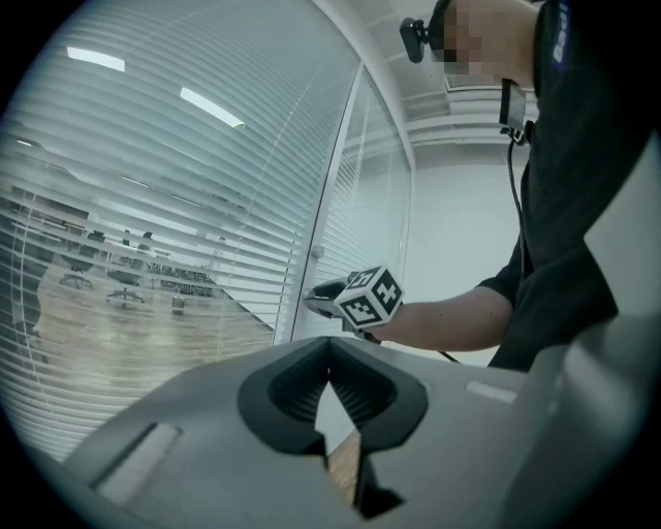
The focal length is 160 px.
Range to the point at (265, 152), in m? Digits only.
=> 0.26
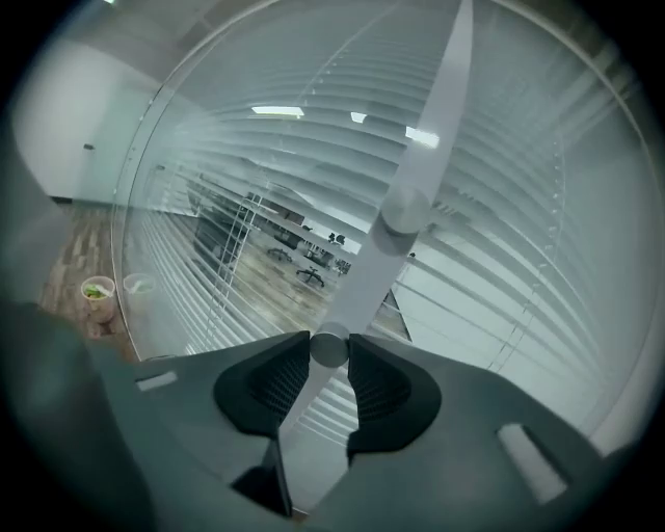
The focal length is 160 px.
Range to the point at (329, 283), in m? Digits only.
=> 0.14
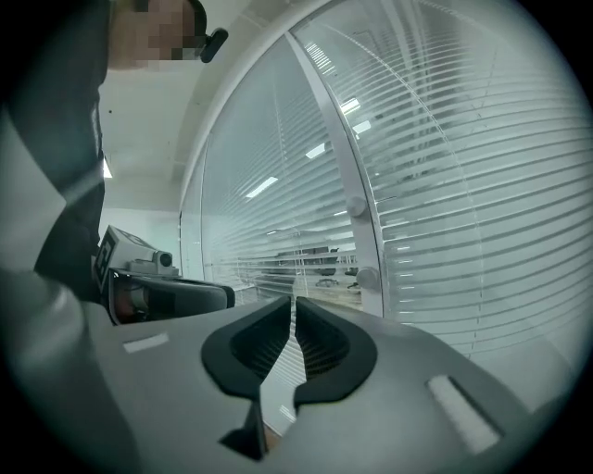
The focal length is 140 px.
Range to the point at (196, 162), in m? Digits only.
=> 1.23
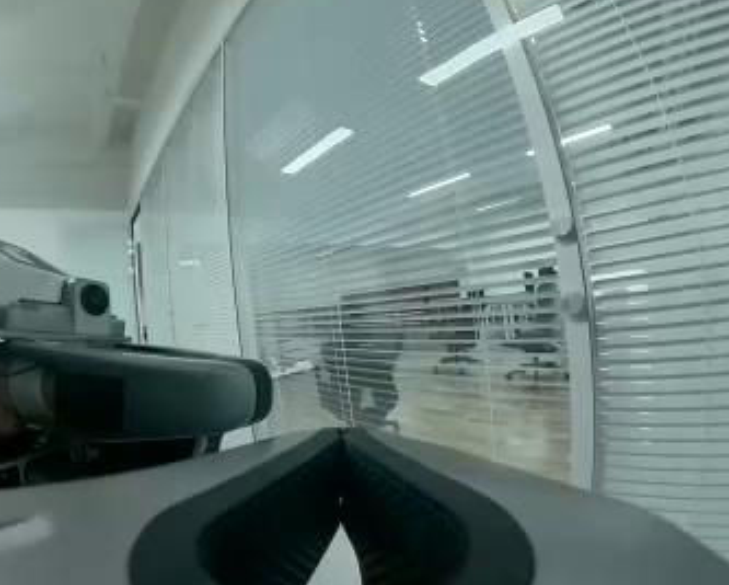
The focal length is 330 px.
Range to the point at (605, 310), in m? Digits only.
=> 0.37
